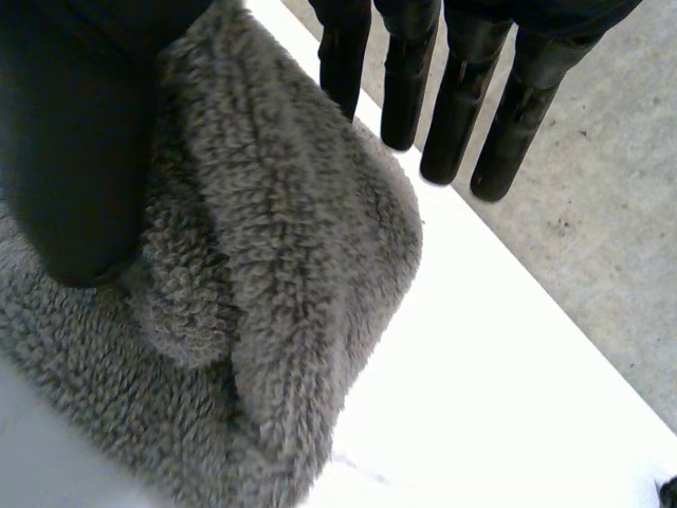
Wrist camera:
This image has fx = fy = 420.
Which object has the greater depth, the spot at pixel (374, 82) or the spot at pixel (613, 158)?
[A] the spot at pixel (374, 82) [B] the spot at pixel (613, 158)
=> [A]
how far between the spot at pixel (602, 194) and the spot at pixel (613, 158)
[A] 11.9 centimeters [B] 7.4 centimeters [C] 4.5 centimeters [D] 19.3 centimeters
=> [C]
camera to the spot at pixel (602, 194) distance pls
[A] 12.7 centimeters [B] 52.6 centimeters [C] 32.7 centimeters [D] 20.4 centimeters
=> [B]
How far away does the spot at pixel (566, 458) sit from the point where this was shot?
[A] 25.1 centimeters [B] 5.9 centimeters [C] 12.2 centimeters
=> [A]
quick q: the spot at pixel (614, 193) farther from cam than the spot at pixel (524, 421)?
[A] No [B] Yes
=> [B]
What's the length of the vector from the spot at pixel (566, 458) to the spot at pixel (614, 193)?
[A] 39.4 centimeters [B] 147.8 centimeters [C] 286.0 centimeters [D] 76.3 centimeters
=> [A]
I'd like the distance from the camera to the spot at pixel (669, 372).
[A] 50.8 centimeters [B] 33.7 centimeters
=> [A]
